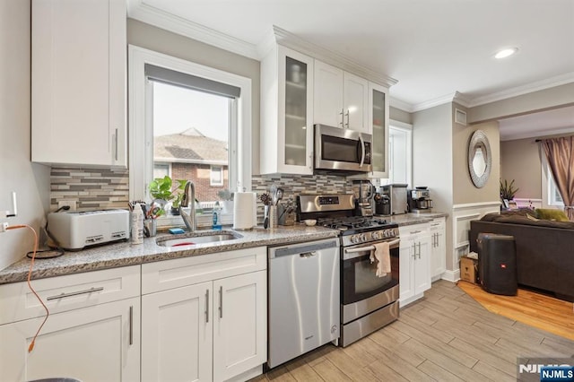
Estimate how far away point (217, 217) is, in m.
2.12
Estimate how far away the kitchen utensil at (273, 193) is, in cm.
222.9
